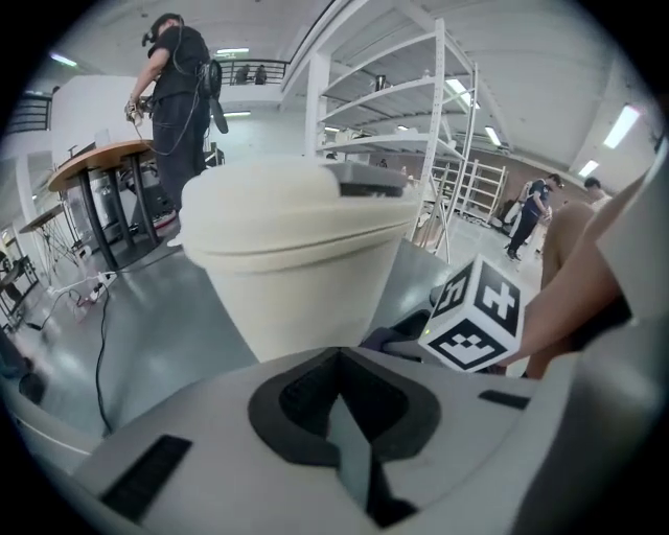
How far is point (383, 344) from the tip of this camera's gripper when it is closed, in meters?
0.156

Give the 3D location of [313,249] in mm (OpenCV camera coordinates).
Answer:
(-11, -10, 74)

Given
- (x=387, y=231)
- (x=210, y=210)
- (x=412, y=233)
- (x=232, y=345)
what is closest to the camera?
(x=210, y=210)

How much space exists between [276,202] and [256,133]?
6.077 meters

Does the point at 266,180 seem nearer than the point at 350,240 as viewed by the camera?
Yes

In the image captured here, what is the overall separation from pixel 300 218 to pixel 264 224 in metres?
0.015

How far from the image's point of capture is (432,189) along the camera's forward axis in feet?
3.293

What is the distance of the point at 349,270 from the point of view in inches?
3.96

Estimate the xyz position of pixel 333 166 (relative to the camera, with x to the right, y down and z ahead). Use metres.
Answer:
(-0.001, -0.052, 0.072)

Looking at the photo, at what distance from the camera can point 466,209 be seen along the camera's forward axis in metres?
4.393

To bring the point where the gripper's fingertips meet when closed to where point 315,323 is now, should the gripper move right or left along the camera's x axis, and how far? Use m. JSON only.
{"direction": "left", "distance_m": 0.024}

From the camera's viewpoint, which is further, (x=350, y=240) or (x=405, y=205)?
(x=405, y=205)

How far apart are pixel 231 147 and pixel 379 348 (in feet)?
19.946

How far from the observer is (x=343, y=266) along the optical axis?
0.312ft

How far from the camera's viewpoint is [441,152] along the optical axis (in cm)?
101.4

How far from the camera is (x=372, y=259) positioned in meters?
0.112

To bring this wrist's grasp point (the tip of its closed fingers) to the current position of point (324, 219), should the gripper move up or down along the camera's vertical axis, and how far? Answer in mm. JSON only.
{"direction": "up", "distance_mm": 76}

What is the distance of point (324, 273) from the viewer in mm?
90

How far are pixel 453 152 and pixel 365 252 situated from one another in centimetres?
149.3

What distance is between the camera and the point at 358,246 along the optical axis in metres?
0.090

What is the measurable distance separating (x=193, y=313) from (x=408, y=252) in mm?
1102

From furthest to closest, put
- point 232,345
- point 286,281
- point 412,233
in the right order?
point 412,233, point 232,345, point 286,281

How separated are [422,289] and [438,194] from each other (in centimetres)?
66.2

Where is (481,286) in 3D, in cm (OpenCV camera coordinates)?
(11.0, 1.3, 9.4)

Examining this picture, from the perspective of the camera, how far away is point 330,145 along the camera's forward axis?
1.694 metres

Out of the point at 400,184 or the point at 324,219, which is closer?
the point at 324,219

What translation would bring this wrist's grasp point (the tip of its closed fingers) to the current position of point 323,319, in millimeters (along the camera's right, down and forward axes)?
(-18, -15, 8)
